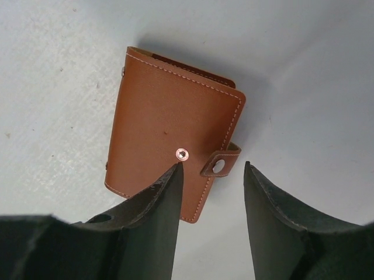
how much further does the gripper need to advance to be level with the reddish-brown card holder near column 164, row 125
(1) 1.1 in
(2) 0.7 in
(1) 1.1 in

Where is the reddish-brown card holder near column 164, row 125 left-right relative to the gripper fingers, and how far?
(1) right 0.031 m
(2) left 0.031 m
(2) left 0.031 m

